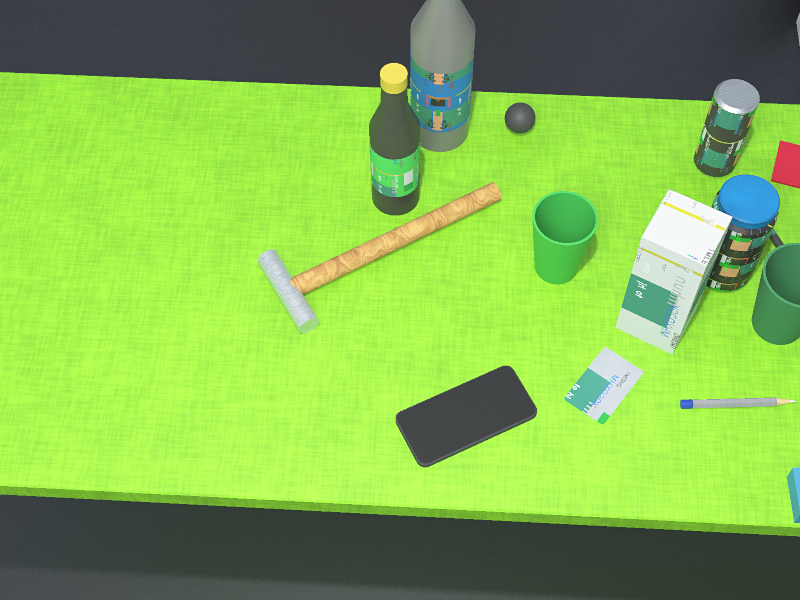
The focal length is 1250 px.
Depth estimate for the phone @ (465,416), please. Use metres.
1.40 m
Say the depth of the can @ (726,127). Use metres.
1.49 m
Estimate the distance from the camera to pixel (335,55). Use metres.
2.59 m
